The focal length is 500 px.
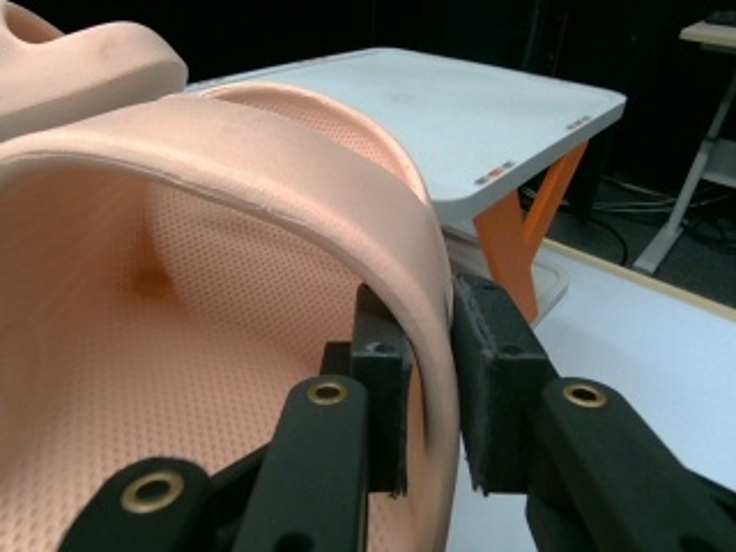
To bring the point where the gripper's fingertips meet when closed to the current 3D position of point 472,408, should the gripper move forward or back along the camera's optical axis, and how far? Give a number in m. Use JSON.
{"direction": "back", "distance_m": 0.032}

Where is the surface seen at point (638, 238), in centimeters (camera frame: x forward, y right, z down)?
(189.0, 103.7, -14.5)

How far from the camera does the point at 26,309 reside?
4.37 inches

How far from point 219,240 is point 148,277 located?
0.085 ft

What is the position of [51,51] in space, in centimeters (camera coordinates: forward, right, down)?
(21.0, -13.2, -9.4)

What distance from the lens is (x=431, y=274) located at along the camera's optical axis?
90 millimetres

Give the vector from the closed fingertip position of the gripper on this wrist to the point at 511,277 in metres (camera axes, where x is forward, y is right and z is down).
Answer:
(0.199, 0.079, -0.006)

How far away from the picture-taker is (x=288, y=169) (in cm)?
8.0

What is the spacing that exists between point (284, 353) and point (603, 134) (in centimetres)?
165.9

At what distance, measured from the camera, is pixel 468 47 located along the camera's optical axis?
5.127ft

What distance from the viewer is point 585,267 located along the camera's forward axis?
49.5 centimetres

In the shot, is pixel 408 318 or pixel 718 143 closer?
pixel 408 318

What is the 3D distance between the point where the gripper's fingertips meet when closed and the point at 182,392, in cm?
8.2

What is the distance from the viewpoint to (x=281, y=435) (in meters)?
0.061

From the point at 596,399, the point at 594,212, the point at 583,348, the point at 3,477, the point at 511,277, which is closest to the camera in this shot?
the point at 596,399

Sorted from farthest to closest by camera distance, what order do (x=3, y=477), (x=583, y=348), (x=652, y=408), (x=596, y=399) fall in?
(x=583, y=348) → (x=652, y=408) → (x=3, y=477) → (x=596, y=399)

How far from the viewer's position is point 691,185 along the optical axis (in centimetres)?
174.5

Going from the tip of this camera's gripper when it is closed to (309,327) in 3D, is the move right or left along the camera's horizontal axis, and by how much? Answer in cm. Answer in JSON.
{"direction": "left", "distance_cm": 3.1}

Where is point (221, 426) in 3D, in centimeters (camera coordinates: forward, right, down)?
(14.5, -4.2, 4.4)

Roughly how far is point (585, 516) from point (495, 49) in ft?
5.631

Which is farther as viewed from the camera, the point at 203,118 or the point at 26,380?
the point at 26,380

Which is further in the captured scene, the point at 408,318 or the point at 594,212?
the point at 594,212

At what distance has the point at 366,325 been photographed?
8.2 centimetres

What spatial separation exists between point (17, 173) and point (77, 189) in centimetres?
3.1

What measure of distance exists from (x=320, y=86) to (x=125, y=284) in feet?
0.845

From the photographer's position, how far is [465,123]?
12.14 inches

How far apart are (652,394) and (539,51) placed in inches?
62.14
